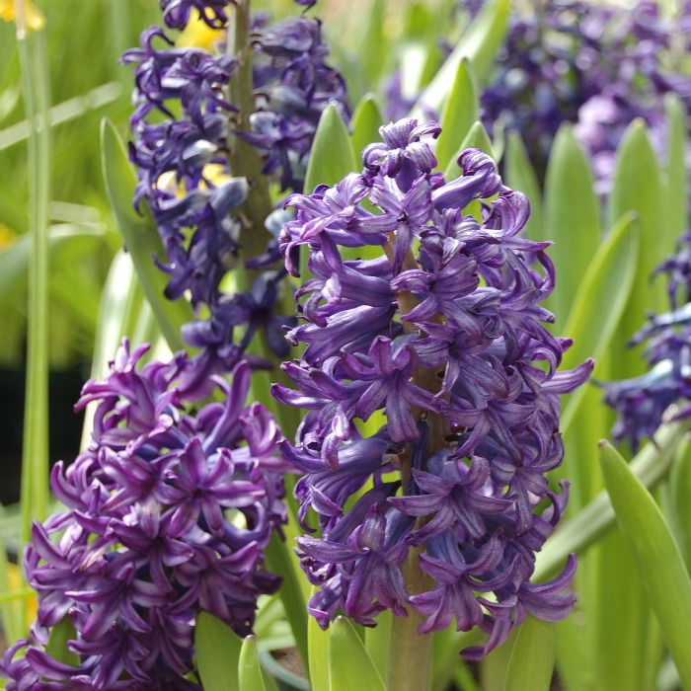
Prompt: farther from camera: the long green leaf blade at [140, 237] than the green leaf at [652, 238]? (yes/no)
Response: no

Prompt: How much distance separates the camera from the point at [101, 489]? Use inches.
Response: 15.5 inches

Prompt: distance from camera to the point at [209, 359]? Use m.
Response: 0.436 meters

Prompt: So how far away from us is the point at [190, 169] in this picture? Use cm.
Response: 42.3 centimeters

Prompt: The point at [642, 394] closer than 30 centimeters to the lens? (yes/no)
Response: no

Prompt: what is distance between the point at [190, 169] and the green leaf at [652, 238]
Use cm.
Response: 20.7 centimeters

